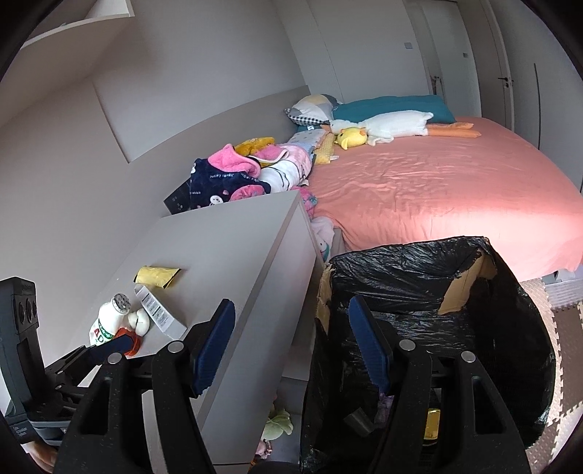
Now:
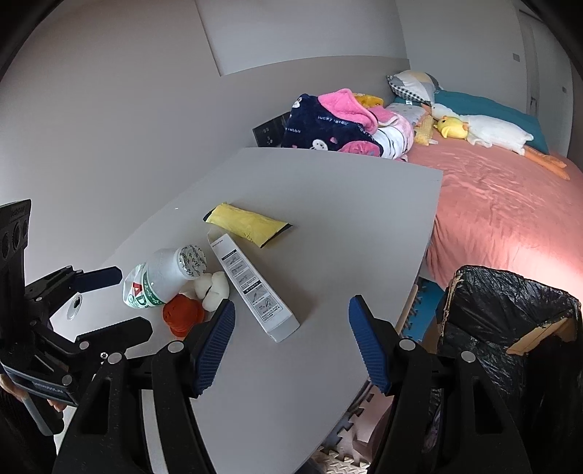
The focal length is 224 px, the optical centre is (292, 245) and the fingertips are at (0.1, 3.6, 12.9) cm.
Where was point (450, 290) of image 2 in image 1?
[321, 281]
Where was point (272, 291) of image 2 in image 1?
[166, 310]
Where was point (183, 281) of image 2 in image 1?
[120, 317]
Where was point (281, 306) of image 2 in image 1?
[169, 316]
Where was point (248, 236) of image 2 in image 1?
[157, 283]
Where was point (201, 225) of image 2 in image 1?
[131, 285]
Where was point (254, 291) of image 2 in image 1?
[157, 313]
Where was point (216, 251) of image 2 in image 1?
[139, 297]
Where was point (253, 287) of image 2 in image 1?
[157, 311]
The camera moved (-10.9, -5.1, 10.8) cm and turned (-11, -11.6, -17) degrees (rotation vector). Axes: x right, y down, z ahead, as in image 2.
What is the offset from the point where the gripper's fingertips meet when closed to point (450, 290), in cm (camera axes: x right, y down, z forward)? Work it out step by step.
Match in image 1: (321, 281)
Lens distortion: too large to triangulate
Estimated depth ≈ 25.4 cm
Right of the camera ≈ 22.4 cm
Down from the camera ≈ 6.3 cm
Offset = (right, down, depth) - fingertips = (22.4, 6.3, 25.4) - (0.1, 3.6, 12.9) = (22.3, 2.7, 12.5) cm
Between the fingers? no
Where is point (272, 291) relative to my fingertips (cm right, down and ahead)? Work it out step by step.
Match in image 1: (166, 310)
Lens distortion: too large to triangulate
Estimated depth ≈ 18.8 cm
Right of the camera = (x - centre x) · depth / focal length = (272 - 292) · 18.8 / 224 = -1.7 cm
Down from the camera = (y - centre y) · depth / focal length = (291 - 245) · 18.8 / 224 = 3.9 cm
Offset = (right, down, depth) - fingertips = (-1.7, 3.9, 18.8) - (0.1, 3.6, 12.9) = (-1.8, 0.3, 5.9) cm
Between the fingers? no
